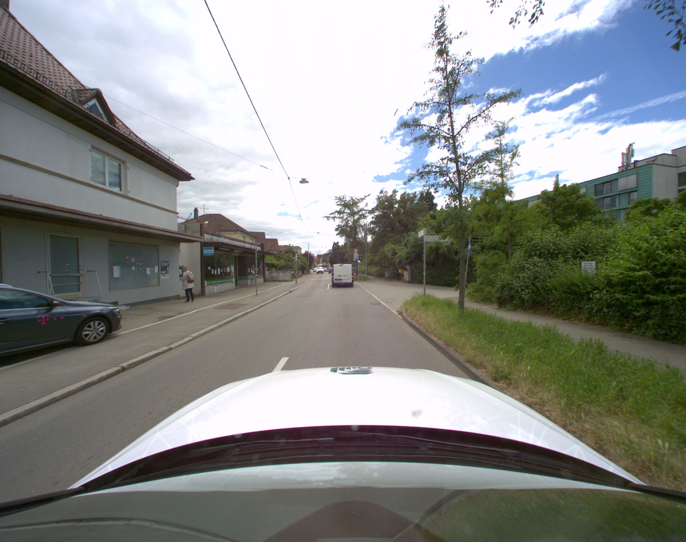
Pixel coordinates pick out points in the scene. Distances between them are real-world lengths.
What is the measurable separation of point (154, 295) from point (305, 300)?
6.91 meters

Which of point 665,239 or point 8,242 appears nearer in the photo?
point 665,239

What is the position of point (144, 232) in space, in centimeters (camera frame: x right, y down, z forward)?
(-771, -139, 973)

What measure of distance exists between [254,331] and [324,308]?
381cm

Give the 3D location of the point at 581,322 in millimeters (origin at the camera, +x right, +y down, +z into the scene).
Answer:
(6101, 1357, 6693)

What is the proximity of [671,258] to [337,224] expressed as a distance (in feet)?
116

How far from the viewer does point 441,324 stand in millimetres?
5743

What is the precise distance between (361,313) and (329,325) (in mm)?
2107

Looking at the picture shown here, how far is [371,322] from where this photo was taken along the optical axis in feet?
24.9

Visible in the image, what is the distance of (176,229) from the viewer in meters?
13.6

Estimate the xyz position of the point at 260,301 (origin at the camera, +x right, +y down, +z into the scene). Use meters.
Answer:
(-4.53, 1.64, 13.26)

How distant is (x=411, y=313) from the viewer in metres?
7.58

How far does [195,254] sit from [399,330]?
14475 mm

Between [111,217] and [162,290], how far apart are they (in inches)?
157

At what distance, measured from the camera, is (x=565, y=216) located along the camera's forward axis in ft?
79.0

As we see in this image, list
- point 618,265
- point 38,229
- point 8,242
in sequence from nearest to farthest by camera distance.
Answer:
point 618,265 → point 8,242 → point 38,229

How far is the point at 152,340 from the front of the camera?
20.7ft

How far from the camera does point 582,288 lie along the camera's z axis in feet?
22.3

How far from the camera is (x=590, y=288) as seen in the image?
6.57 metres

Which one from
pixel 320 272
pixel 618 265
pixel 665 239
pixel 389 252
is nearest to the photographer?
pixel 665 239

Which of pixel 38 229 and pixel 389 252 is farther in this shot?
pixel 389 252

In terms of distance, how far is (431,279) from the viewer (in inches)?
970

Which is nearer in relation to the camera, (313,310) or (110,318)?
(110,318)
